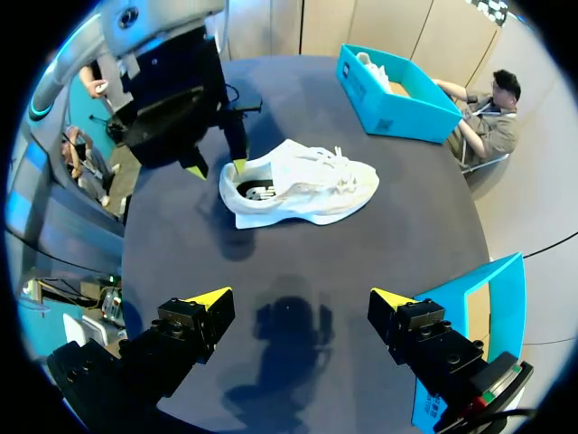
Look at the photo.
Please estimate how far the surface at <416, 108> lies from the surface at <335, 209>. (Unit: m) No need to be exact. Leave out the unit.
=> 0.34
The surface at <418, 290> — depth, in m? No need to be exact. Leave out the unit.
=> 0.32
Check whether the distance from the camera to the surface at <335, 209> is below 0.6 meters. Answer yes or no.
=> yes
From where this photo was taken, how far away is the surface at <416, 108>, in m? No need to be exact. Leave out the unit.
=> 0.34
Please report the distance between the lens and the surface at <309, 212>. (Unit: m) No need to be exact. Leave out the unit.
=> 0.31
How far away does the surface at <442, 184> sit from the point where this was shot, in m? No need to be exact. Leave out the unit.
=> 0.41
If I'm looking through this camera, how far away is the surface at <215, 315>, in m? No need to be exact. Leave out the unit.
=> 0.09
